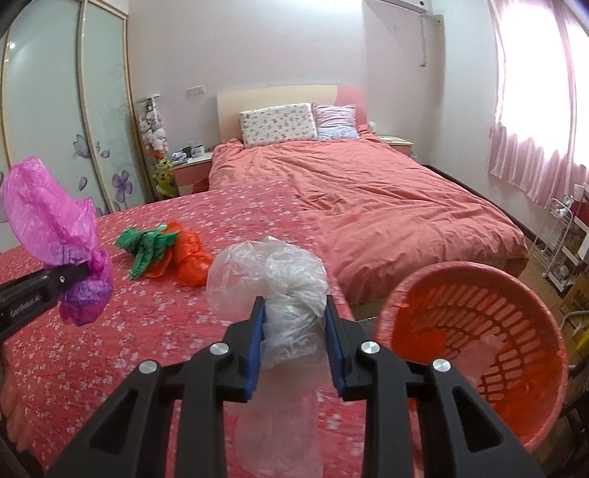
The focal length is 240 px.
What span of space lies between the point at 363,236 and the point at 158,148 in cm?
209.8

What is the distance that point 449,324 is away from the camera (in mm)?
319

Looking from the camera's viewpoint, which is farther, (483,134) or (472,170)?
(472,170)

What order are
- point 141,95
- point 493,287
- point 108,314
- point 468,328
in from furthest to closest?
point 141,95
point 468,328
point 493,287
point 108,314

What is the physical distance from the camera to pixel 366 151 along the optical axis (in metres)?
1.711

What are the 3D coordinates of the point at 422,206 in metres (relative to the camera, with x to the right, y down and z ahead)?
(0.551, -0.142, 0.928)

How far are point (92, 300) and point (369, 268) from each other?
2.067ft

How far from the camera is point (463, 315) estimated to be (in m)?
0.300

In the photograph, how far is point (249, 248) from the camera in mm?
143

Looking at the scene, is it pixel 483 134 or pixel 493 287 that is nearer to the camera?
pixel 493 287

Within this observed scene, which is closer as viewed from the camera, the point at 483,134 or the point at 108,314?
the point at 108,314

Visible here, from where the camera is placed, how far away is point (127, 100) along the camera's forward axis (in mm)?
1627

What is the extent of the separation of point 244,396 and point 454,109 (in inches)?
125.68

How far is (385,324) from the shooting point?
21.6 cm

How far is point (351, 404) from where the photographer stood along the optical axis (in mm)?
145

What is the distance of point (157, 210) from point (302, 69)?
2.251 m

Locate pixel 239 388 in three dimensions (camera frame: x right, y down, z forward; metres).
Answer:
(-0.016, 0.044, 0.060)

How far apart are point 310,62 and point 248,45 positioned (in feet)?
2.083

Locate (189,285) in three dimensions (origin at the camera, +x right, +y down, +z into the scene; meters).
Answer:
(-0.122, 0.054, 0.257)

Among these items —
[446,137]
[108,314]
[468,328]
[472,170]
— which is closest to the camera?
[108,314]

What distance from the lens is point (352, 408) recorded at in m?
0.143

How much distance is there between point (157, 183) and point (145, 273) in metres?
2.247

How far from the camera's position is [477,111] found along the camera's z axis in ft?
5.723
